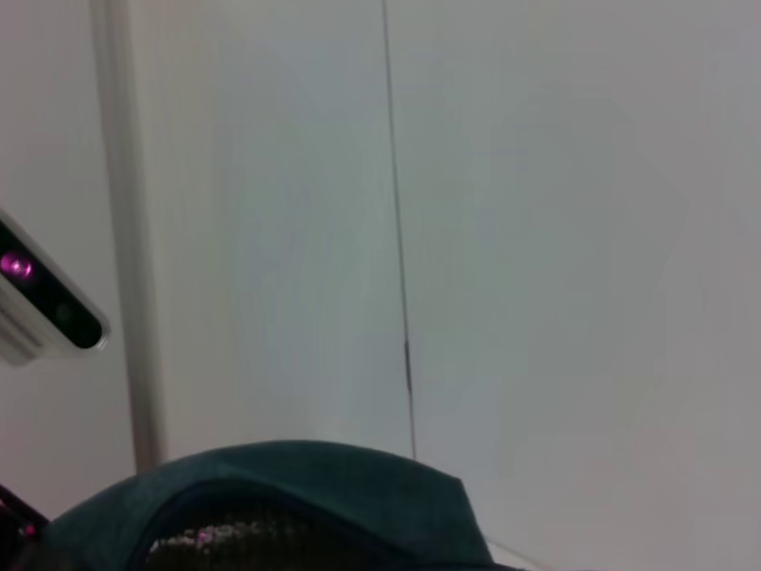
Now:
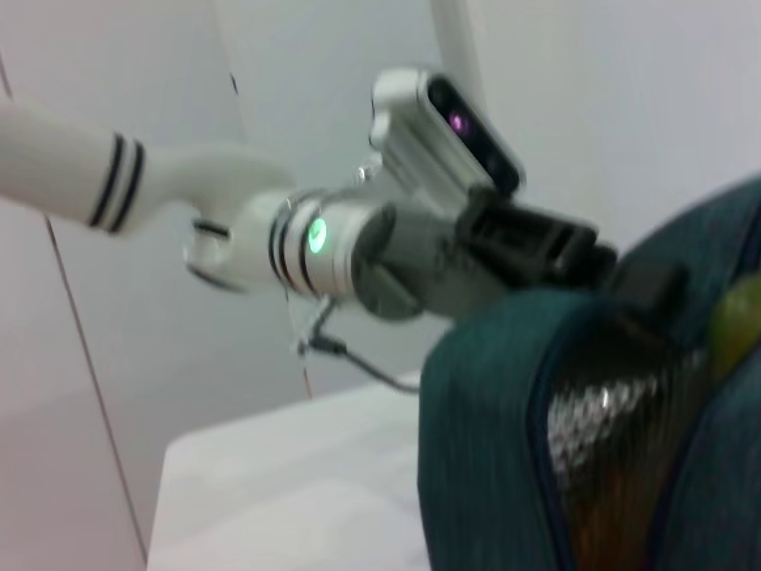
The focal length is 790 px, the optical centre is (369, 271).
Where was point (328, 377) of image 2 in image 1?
out of view
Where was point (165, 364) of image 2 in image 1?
out of view
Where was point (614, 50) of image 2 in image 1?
[249, 215]
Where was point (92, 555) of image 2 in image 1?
out of view
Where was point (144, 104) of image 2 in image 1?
out of view
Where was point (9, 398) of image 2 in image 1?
out of view
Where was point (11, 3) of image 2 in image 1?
out of view
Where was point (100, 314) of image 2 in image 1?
out of view
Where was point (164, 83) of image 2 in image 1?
out of view
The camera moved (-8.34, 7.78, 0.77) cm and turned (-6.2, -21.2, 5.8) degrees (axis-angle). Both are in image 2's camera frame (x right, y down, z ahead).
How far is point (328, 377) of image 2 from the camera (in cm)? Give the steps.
Match in image 1: out of view, so can't triangulate
Estimated depth ≈ 158.4 cm
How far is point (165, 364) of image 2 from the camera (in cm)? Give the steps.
Match in image 1: out of view, so can't triangulate
Estimated depth ≈ 152.7 cm
